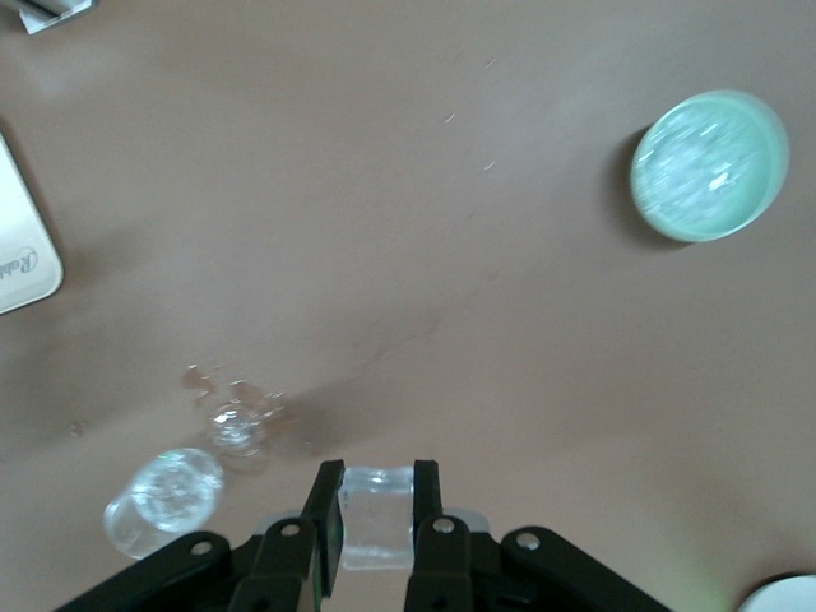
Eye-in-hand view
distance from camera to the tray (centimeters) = 58.1
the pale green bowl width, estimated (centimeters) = 17.7
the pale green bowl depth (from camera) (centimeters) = 49.8
